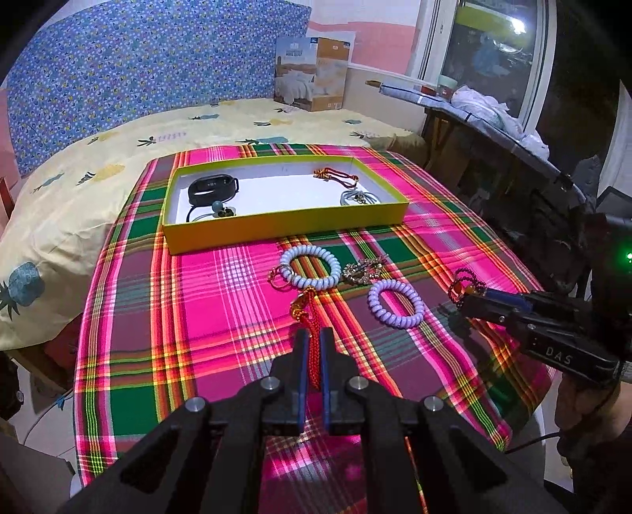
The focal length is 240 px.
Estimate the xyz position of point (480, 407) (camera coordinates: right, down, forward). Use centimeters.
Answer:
(13.6, 11.0, 13.8)

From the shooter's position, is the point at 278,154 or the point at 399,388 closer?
the point at 399,388

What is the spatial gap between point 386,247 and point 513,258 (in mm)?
267

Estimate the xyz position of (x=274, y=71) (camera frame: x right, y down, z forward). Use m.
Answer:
(-0.263, -1.383, 1.242)

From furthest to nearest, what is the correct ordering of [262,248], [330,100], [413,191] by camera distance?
[330,100] > [413,191] > [262,248]

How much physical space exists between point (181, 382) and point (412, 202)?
0.387m

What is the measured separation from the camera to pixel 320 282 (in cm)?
20.1

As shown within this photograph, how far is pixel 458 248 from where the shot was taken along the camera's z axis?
295 millimetres

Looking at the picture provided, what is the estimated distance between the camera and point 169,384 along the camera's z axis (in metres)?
0.128

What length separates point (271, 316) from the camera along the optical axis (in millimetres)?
181

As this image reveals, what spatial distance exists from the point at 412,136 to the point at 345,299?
1.261 metres

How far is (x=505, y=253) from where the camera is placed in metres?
0.316

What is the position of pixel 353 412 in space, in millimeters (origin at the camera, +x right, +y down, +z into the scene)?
(12, 43, 64)

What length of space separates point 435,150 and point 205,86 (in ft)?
4.342

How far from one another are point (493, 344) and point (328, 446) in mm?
183

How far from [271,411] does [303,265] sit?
16.6 cm

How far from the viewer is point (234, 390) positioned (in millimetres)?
136

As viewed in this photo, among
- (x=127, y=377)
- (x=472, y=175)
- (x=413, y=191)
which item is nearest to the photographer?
(x=127, y=377)

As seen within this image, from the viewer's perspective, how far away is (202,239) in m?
0.208

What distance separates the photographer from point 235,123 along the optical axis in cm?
86.6

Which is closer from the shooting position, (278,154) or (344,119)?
(278,154)

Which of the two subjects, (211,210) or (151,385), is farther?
(211,210)

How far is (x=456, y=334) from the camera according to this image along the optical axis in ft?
0.621
